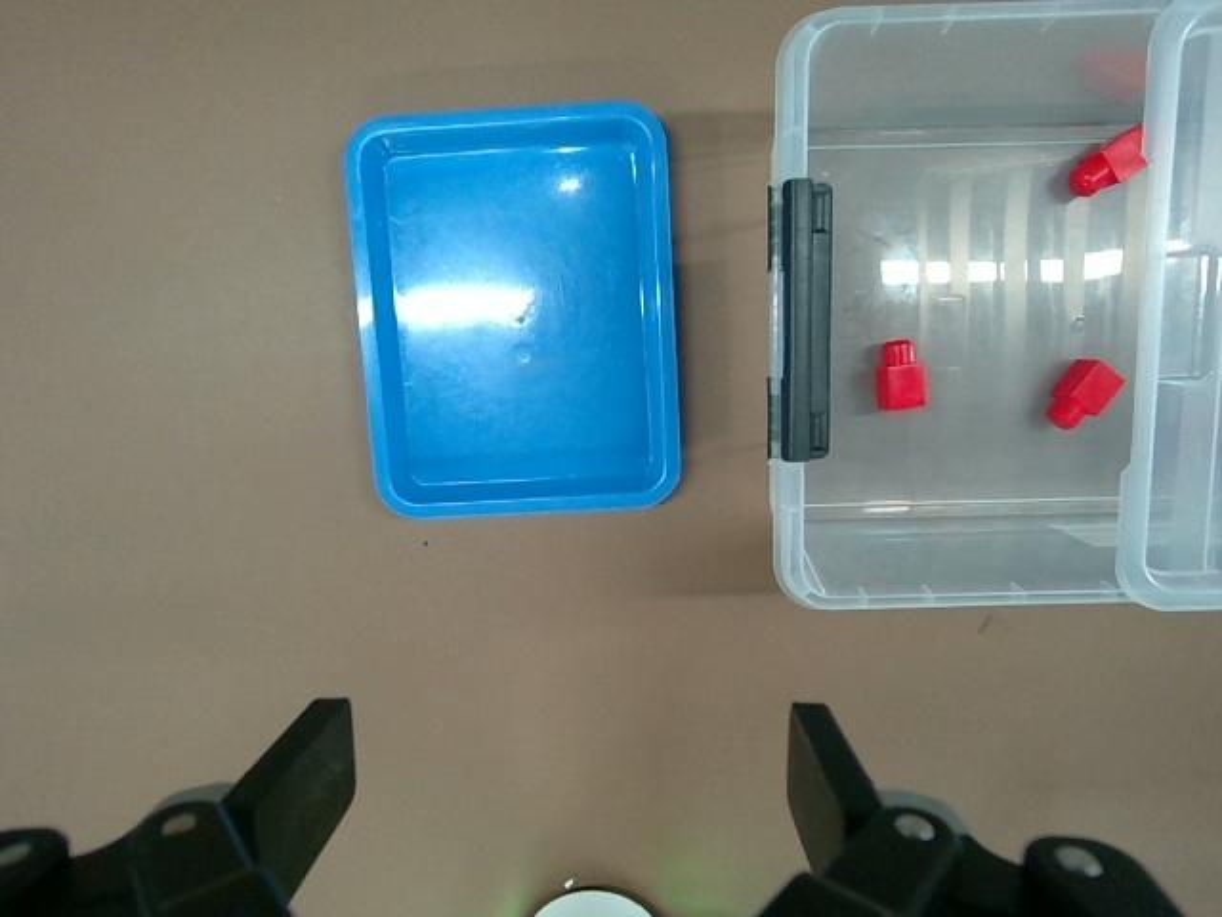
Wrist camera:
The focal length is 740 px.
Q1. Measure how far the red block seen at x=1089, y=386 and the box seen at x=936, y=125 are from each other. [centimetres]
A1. Just about 25.2 cm.

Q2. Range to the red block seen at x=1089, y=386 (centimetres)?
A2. I'd estimate 61.2 cm.

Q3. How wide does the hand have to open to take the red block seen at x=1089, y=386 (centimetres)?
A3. 4.1 cm

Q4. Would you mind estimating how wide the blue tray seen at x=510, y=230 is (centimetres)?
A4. About 26.2 cm, judging by the image.

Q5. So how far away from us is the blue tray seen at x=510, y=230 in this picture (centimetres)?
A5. Roughly 63.2 cm.

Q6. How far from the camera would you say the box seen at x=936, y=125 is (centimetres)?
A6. Looks like 60.9 cm.

